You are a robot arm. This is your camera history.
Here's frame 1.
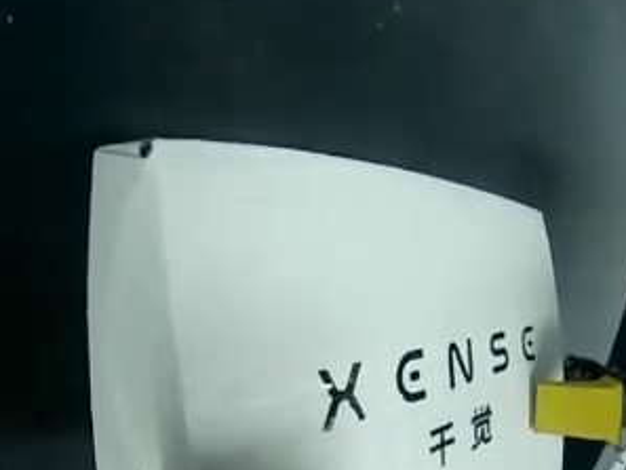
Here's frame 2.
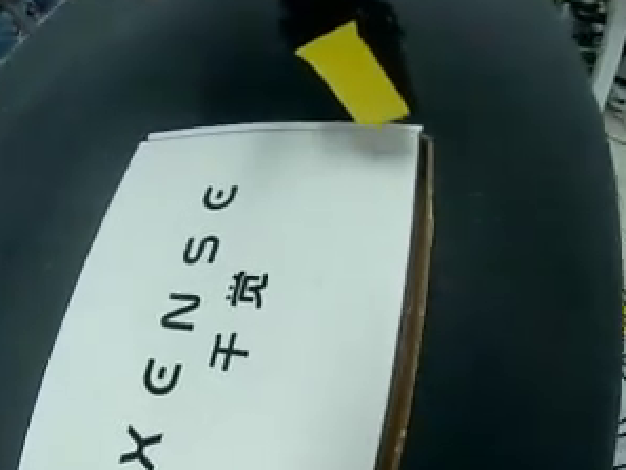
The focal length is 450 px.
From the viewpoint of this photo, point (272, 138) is 0.21 m away.
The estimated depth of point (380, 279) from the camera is 0.15 m.
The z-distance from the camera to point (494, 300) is 0.19 m.
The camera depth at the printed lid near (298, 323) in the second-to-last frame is 0.11 m.
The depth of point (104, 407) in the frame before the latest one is 0.12 m.
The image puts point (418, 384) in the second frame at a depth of 0.17 m.
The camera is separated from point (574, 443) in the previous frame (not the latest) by 0.92 m.
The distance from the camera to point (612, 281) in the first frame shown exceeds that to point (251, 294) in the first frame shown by 0.36 m.
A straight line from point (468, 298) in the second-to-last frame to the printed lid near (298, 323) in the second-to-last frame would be 0.08 m long.
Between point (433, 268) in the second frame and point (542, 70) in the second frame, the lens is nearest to point (433, 268) in the second frame.
